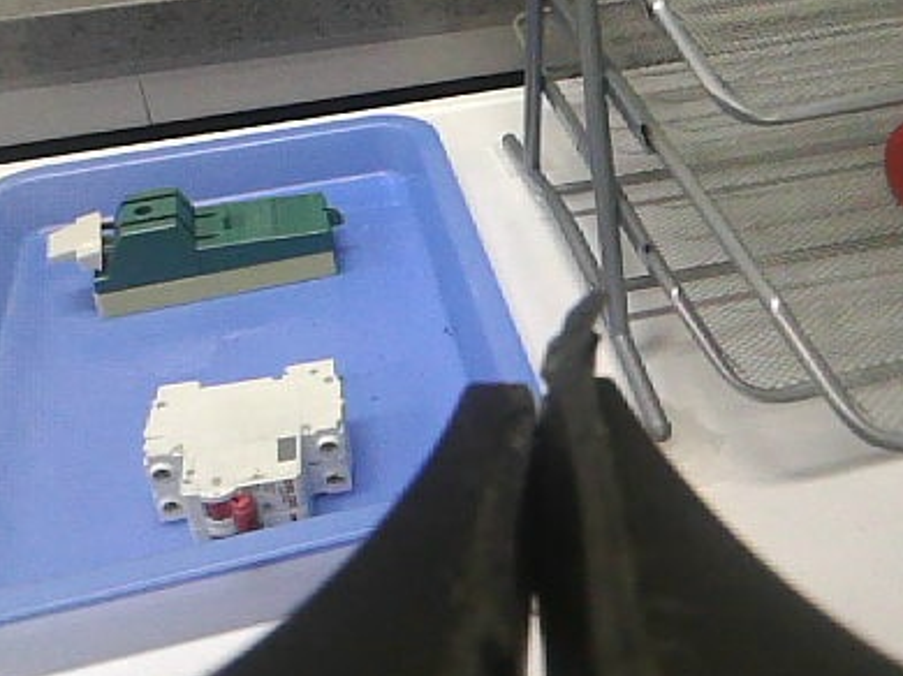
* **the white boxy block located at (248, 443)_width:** 7.6 cm.
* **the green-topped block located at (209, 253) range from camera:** 57.2 cm.
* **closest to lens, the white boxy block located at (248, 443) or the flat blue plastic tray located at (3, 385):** The white boxy block.
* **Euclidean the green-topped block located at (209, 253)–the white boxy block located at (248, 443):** 15.7 cm.
